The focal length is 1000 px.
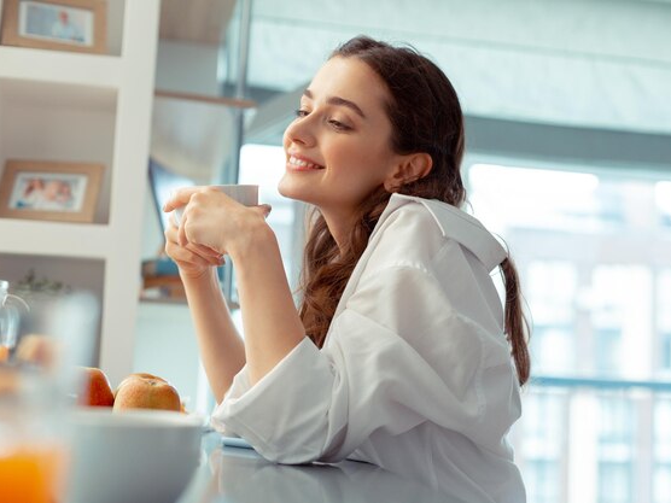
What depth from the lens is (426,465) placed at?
1.14 m

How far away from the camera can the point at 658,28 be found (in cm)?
464

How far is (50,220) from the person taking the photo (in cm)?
278

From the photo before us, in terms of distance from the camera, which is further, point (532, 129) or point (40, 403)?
point (532, 129)

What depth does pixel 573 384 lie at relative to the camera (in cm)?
546

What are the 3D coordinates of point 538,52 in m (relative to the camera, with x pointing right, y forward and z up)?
(0.93, 4.56, 0.91)

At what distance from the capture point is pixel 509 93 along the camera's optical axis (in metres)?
4.53

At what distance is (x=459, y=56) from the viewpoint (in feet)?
14.7

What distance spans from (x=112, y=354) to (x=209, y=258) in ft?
4.72

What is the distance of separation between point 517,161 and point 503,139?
14cm

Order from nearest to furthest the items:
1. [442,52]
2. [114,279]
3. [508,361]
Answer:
[508,361], [114,279], [442,52]

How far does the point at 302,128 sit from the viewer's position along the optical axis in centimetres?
144

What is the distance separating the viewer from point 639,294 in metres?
6.06

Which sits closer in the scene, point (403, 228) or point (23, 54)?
point (403, 228)

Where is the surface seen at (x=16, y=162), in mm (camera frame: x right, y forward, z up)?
(-903, 2852, 253)

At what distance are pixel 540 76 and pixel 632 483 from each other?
279cm

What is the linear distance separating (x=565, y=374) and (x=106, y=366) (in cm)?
346

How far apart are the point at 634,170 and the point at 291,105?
7.39 feet

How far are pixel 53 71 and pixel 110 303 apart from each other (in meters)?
0.65

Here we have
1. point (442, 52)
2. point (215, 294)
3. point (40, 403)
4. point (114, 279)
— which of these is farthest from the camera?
point (442, 52)

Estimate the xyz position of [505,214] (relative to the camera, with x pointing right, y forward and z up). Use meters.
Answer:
(0.93, 5.51, 0.21)

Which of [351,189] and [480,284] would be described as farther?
[351,189]

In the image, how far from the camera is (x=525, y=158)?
458cm
